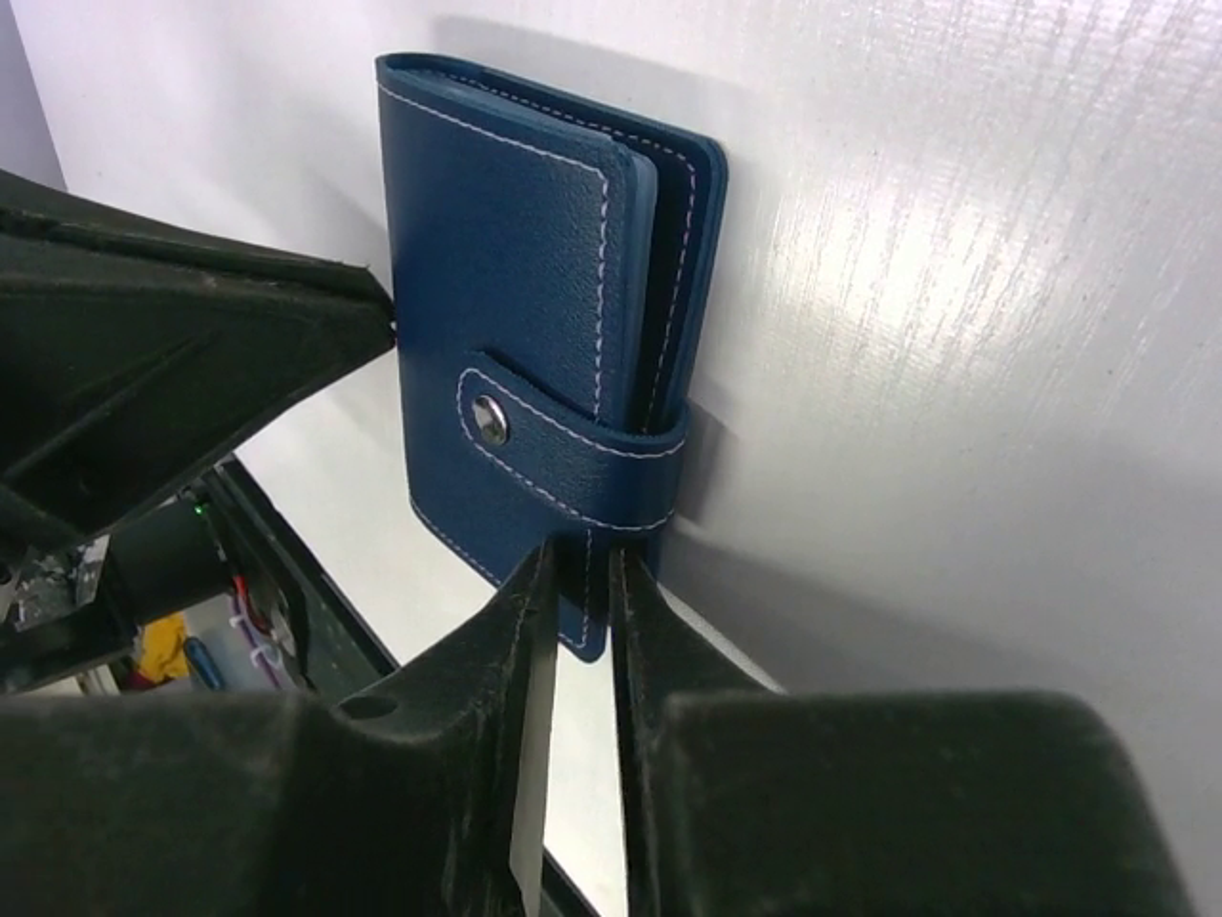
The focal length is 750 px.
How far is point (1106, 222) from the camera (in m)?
0.076
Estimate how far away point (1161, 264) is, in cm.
7.3
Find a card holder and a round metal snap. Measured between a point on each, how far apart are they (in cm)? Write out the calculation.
Card holder: pixel (554, 218), depth ≈ 11.1 cm
Round metal snap: pixel (489, 419), depth ≈ 14.1 cm
Offset across the image ≈ 3.2 cm
Depth offset = 14.1 - 11.1 = 3.0 cm
Total distance = √(offset across the image² + depth offset²) = √(3.2² + 3.0²) = 4.4 cm
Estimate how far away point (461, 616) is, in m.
0.237
